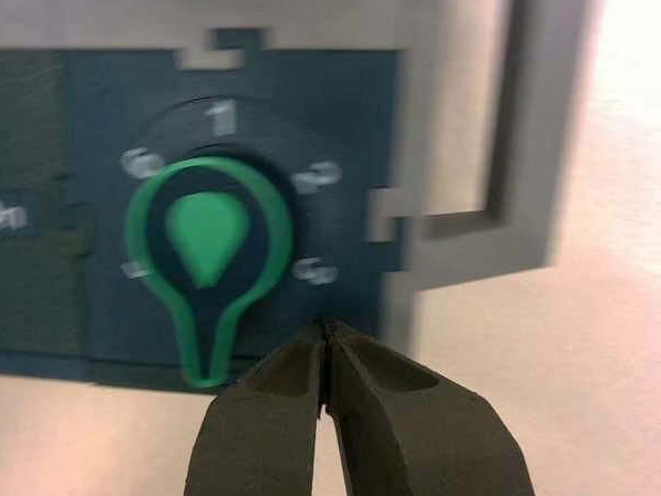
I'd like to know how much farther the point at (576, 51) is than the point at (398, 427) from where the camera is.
approx. 5 cm

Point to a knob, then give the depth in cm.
(208, 238), 12 cm

